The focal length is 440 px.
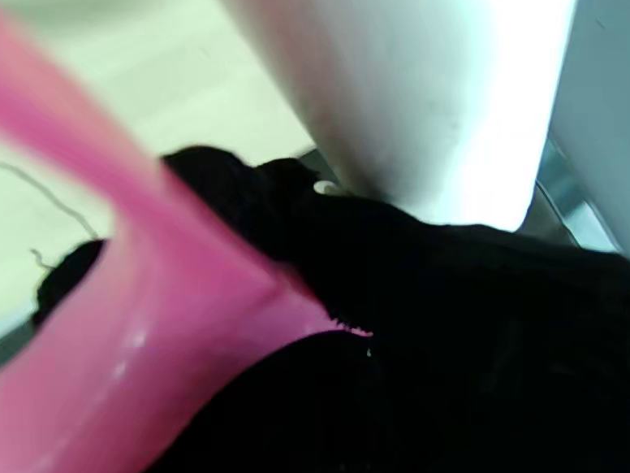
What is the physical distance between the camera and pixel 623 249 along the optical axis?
0.830 ft

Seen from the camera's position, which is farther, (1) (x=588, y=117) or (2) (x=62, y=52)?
(1) (x=588, y=117)

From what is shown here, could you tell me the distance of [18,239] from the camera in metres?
0.240

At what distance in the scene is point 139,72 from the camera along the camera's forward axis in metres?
0.172

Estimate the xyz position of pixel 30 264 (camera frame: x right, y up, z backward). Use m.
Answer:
(-0.158, -0.015, -0.276)

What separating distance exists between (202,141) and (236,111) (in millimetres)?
27

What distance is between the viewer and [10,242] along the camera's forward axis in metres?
0.238

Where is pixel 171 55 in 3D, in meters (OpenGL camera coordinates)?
(-0.052, 0.067, -0.173)

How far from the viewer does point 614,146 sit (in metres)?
0.241

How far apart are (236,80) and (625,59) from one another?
215 millimetres

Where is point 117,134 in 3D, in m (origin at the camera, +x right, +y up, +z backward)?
(-0.083, 0.044, -0.203)

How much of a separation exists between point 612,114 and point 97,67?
26.0 centimetres

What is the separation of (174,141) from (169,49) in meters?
0.073

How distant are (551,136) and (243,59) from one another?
0.637 feet

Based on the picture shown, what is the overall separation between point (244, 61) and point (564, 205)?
0.409 meters

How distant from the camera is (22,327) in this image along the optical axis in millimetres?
427

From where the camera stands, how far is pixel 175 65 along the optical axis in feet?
0.590

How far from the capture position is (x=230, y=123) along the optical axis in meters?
0.253

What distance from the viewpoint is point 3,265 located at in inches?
10.08
